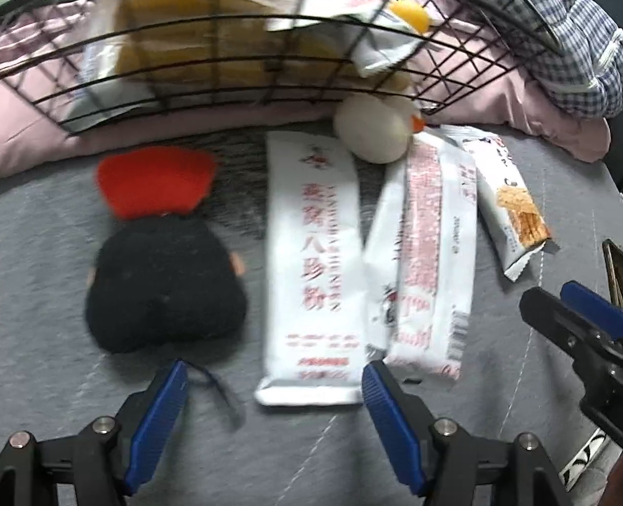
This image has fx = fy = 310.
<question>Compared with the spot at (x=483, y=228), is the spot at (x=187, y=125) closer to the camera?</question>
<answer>yes</answer>
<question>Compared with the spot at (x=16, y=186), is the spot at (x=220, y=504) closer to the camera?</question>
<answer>yes</answer>
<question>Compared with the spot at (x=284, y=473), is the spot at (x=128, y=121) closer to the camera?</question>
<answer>no</answer>
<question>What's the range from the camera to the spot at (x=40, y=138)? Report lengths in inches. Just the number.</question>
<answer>5.3</answer>
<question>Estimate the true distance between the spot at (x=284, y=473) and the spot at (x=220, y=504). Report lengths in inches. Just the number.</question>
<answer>1.5</answer>
